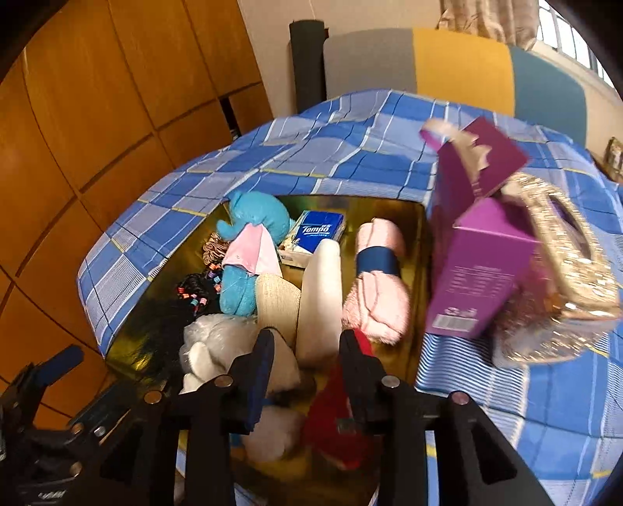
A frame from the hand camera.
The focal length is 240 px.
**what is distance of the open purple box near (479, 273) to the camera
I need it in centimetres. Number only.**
11.8

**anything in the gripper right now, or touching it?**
I can't see anything clearly held, though the jaws are over the bin and may be touching the soft items near their tips.

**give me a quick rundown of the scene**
A gold-coloured bin of mixed soft items sits on a bed with a blue plaid cover. A purple box and a sparkly gold bag are to its right. There's a curved wood-panelled surface on the left and a grey, yellow and teal headboard behind.

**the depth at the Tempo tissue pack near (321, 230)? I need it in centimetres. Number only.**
25.8

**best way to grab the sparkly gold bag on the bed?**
By its top handle, gently.

